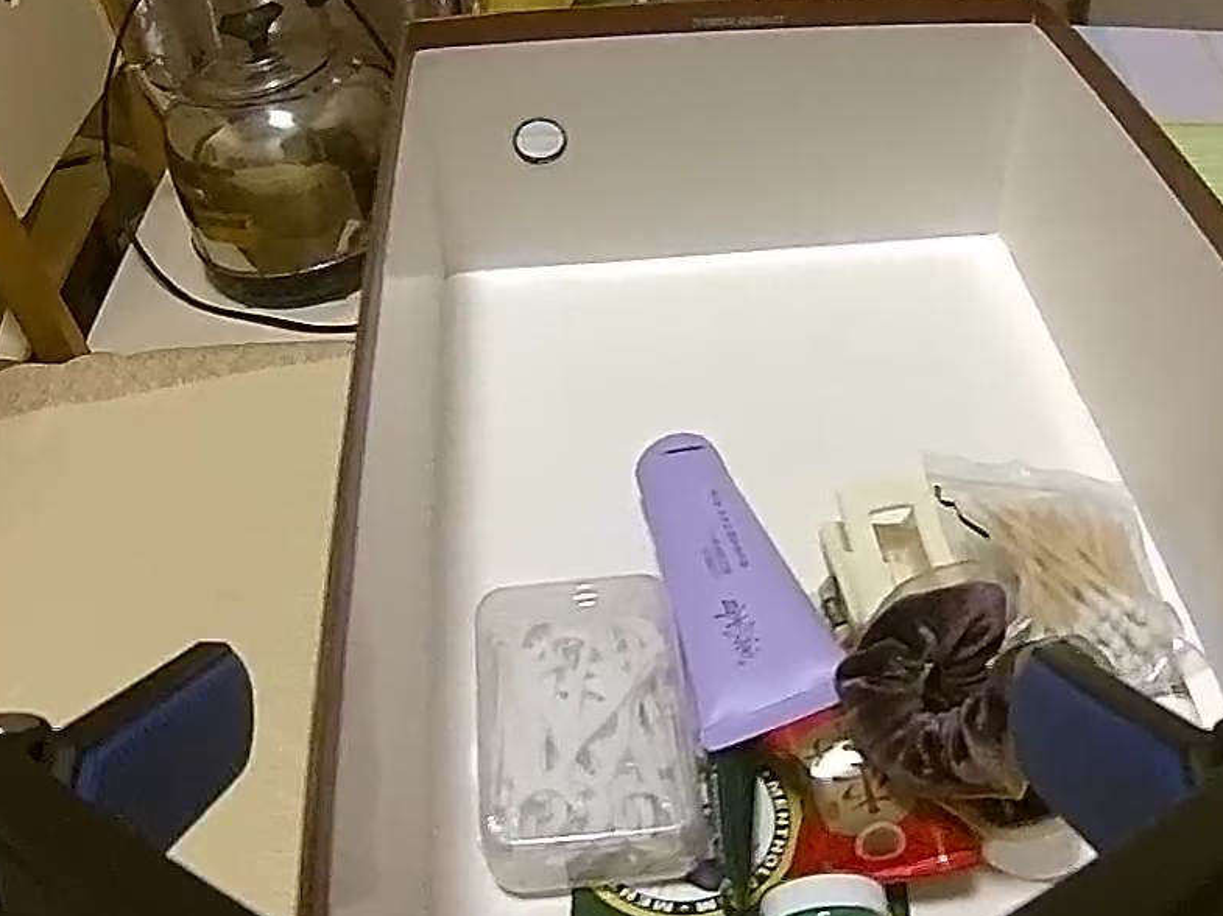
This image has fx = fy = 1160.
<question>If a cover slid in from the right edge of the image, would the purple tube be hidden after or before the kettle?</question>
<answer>before</answer>
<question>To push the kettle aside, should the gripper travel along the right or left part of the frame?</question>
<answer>left</answer>
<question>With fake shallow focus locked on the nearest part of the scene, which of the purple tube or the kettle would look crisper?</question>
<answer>the purple tube</answer>
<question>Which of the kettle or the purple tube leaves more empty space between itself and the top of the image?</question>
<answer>the purple tube</answer>
